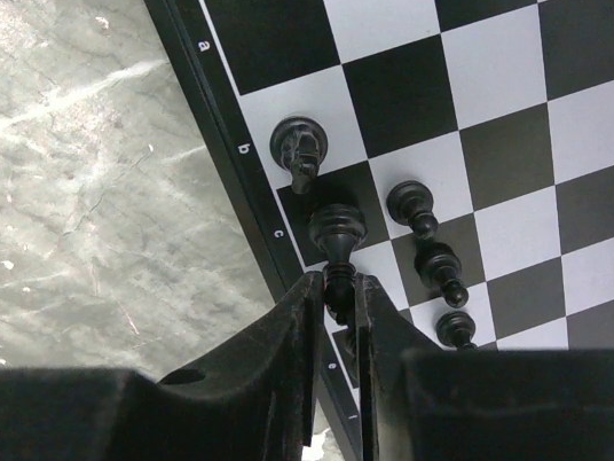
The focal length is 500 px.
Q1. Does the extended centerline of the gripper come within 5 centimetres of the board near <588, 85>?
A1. No

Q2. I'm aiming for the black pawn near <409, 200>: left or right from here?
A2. Right

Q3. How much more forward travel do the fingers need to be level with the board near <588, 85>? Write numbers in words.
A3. Six centimetres

